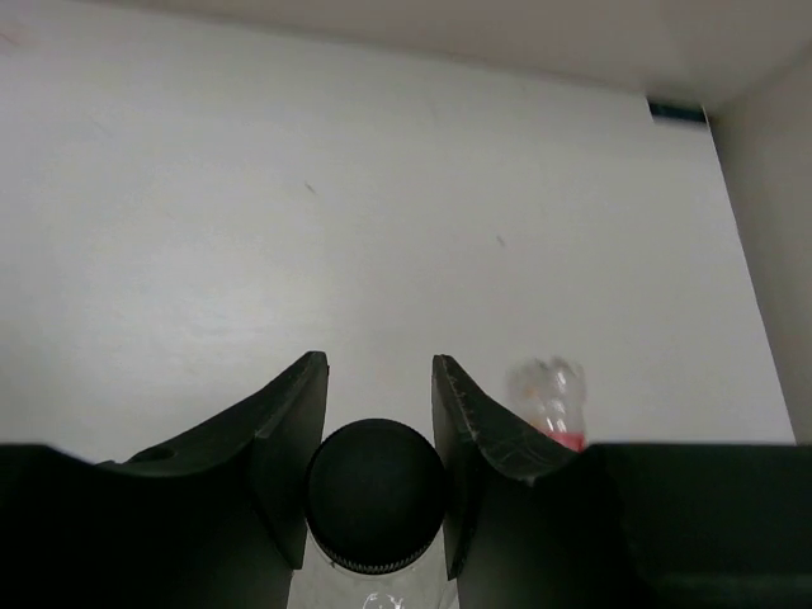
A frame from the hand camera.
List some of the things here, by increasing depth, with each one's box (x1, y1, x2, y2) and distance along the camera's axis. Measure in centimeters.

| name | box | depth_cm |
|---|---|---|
| dark green object | [306, 419, 445, 575] | 11.7 |
| clear plastic bottle | [509, 357, 586, 452] | 49.8 |

